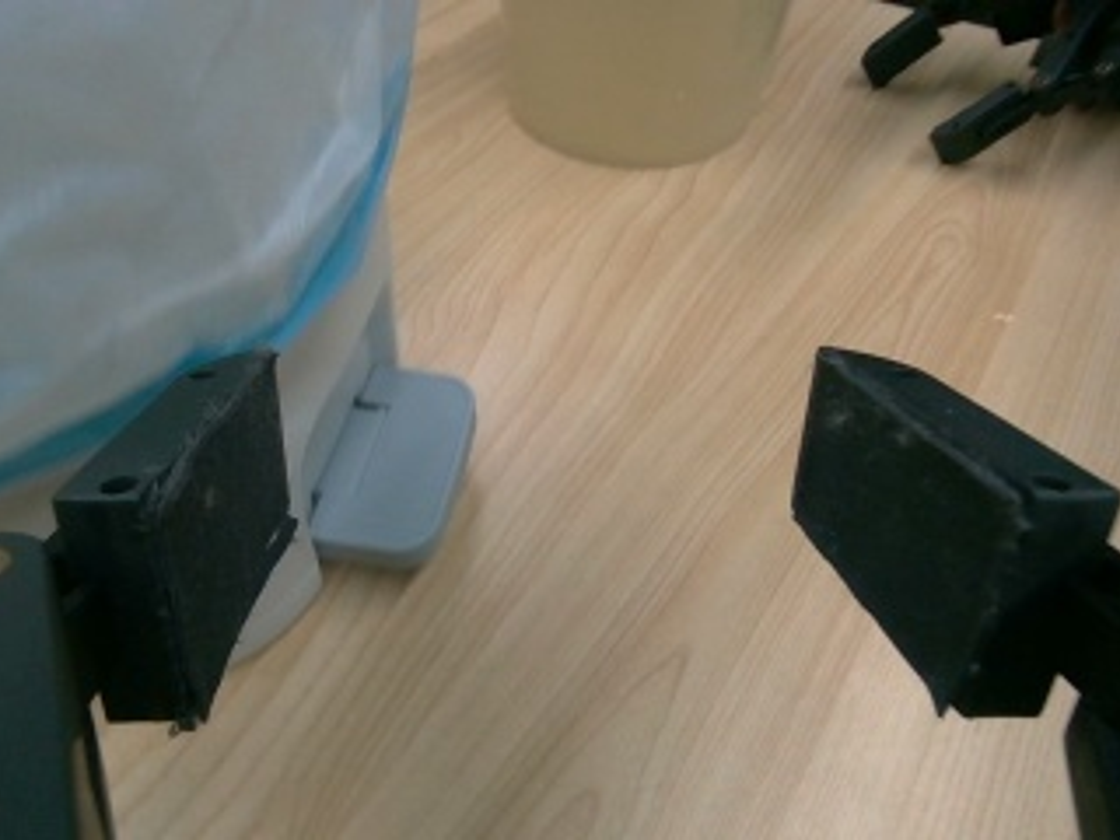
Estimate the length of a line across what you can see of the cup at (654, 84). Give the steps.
Real size ~ 12.5 cm
Opposite edges: (509, 84), (761, 84)
Apparent size = 761 - 509 = 252 px
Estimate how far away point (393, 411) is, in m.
0.248
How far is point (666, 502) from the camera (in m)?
0.261
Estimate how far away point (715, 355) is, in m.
0.304
